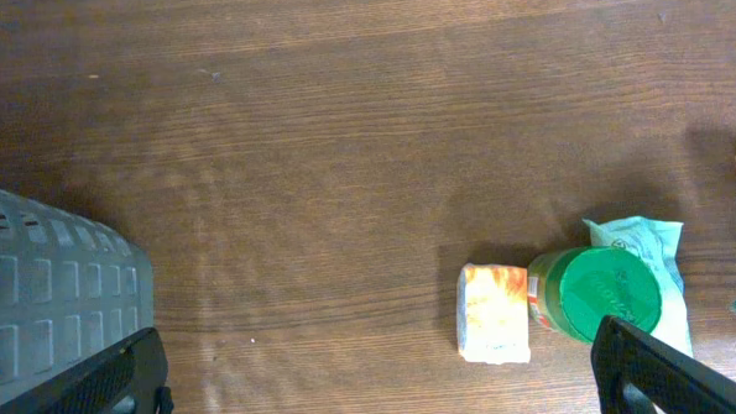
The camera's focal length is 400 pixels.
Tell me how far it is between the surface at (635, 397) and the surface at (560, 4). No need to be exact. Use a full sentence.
The surface at (635, 397) and the surface at (560, 4) are 42 cm apart.

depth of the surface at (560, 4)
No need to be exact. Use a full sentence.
The surface at (560, 4) has a depth from the camera of 39 cm.

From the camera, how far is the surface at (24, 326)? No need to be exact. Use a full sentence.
From the lens, the surface at (24, 326) is about 21 cm away.

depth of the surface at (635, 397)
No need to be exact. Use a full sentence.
Along the camera's viewing axis, the surface at (635, 397) is 7 cm out.

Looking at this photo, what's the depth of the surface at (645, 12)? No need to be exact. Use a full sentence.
The camera is separated from the surface at (645, 12) by 38 cm.

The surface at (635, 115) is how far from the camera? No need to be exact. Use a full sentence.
The camera sees the surface at (635, 115) at a depth of 37 cm.

